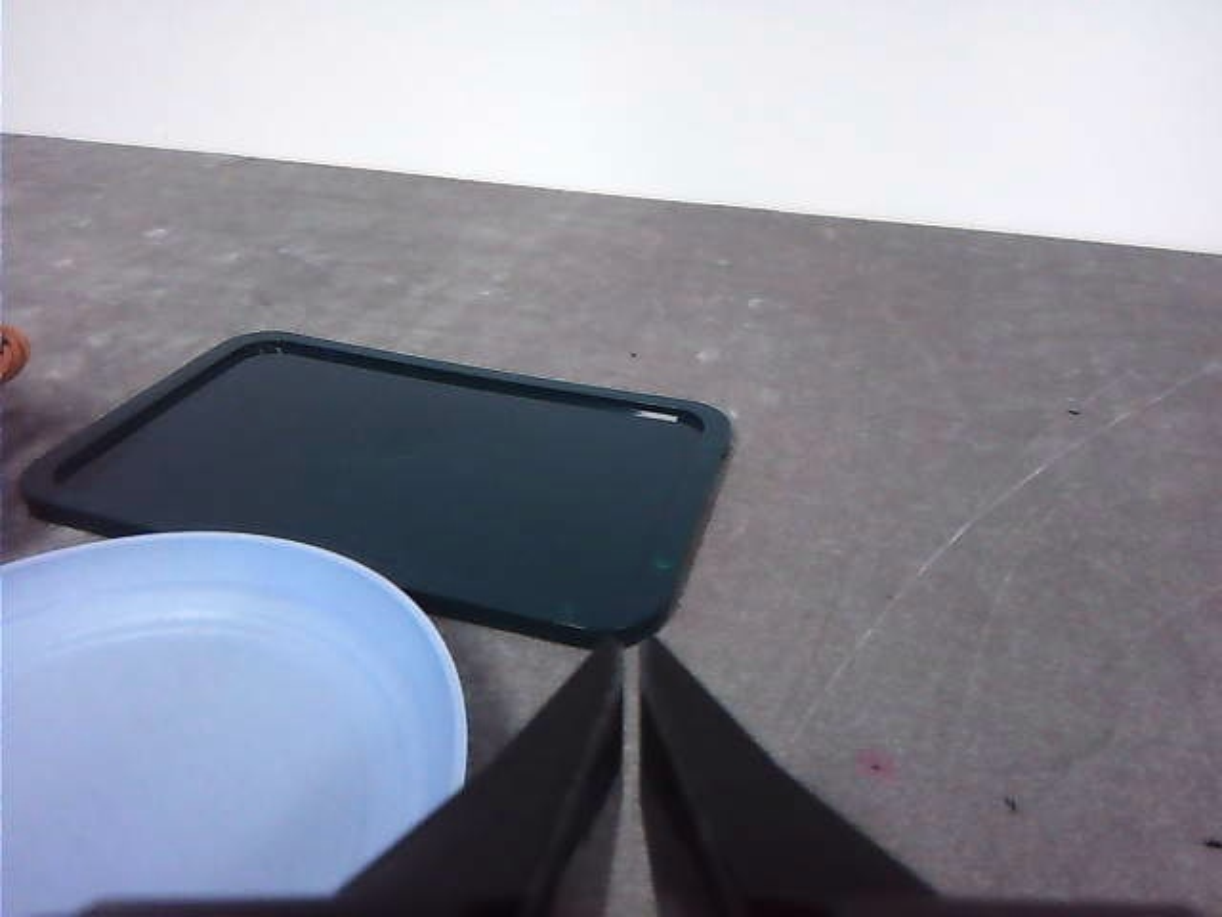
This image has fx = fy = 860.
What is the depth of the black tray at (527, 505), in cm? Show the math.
True span ~ 26.7 cm
Edges: (86, 429), (697, 533)
Span in pixels = sqrt((697 - 86)**2 + (533 - 429)**2) = 620 px
Distance from the camera = focal length * true span / span in pixels = 860 * 26.7 / 620 = 37.0 cm
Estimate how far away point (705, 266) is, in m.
0.595
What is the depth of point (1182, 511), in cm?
36.5
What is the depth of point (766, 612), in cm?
30.6
